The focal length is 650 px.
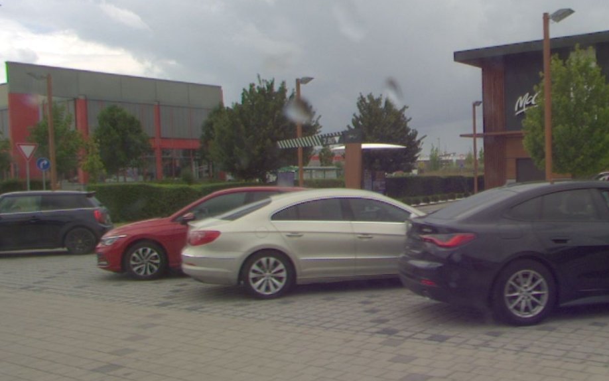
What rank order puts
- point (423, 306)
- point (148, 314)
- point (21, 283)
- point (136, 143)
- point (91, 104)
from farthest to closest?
1. point (91, 104)
2. point (136, 143)
3. point (21, 283)
4. point (148, 314)
5. point (423, 306)

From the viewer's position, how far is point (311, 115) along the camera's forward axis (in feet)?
119

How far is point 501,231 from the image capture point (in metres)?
6.31

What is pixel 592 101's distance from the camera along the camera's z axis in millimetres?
18676

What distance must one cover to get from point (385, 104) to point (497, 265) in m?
36.0

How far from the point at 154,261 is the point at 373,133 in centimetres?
3055

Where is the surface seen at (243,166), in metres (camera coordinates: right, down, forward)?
(-2.86, -1.12, 33.66)

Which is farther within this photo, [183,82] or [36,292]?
[183,82]

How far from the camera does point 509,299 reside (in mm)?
6348

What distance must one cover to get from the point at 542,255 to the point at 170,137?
71873 mm

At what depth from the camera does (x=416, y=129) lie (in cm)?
4134

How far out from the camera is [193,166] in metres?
78.1

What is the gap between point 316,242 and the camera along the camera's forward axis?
29.2ft

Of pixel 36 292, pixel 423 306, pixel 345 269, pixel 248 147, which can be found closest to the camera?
pixel 423 306

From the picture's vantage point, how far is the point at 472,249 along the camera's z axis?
20.8ft

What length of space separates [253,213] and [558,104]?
12098mm

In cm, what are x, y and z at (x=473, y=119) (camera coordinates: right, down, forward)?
(1039, -425, 3919)

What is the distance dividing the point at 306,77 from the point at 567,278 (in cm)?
2362

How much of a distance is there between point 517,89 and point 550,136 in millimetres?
25092

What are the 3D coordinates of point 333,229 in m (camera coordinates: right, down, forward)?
(0.41, 0.51, 8.97)

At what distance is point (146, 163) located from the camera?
63987mm

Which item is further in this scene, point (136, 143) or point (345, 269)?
point (136, 143)

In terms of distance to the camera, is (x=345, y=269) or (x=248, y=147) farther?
(x=248, y=147)
